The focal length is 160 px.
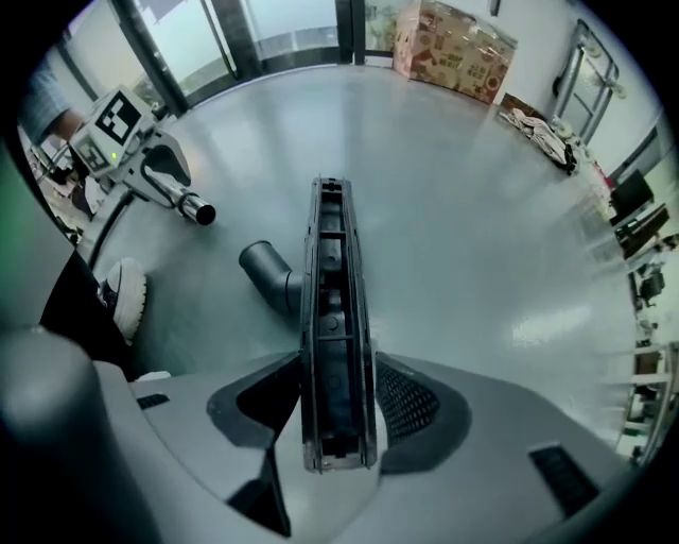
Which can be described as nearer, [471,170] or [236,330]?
[236,330]

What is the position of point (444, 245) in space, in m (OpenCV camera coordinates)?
(0.123, -0.036, 0.171)

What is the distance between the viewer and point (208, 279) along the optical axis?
0.179 m

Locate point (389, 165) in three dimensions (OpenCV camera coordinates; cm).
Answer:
(7.9, -17.7, 22.1)

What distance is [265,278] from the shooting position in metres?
0.139

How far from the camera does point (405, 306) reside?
153mm

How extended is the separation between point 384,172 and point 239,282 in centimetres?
25.4

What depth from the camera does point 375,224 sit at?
185 millimetres

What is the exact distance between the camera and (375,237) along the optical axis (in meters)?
0.180

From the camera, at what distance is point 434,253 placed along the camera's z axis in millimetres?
168

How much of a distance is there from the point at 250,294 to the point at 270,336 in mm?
53

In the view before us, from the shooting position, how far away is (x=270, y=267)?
0.459ft

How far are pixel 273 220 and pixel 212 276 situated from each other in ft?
0.364

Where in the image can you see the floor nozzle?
[330, 320]

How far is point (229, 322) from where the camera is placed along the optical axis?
160 millimetres

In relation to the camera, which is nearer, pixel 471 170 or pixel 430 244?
pixel 430 244

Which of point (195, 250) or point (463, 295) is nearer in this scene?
point (463, 295)

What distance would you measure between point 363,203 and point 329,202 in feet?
0.221
